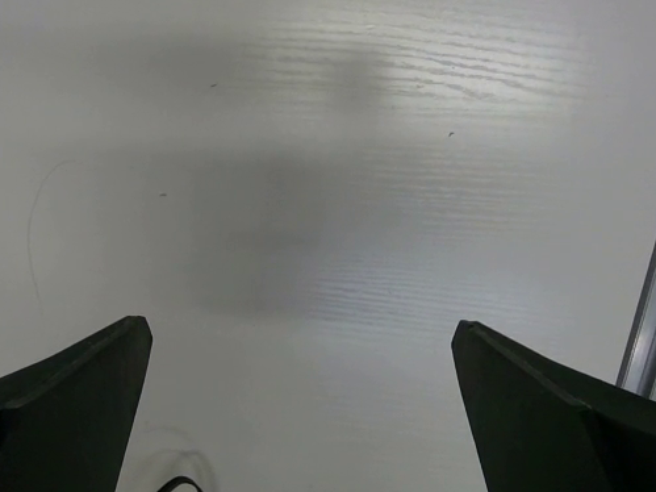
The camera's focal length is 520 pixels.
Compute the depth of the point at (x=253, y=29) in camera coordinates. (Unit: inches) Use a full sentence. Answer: The depth of the point at (x=253, y=29) is 10.2 inches.
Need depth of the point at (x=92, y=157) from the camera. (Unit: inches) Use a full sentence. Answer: From the look of it, the point at (x=92, y=157) is 11.1 inches from the camera.
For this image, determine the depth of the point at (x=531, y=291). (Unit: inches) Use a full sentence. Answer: The range from the camera to the point at (x=531, y=291) is 11.5 inches.
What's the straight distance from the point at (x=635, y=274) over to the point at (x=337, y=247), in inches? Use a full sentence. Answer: As the crow flies, the point at (x=635, y=274) to the point at (x=337, y=247) is 6.4 inches.
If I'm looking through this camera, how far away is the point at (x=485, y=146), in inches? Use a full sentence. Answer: The z-distance from the camera to the point at (x=485, y=146) is 10.6 inches.
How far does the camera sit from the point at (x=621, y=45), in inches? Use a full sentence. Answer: Looking through the camera, the point at (x=621, y=45) is about 9.9 inches away.
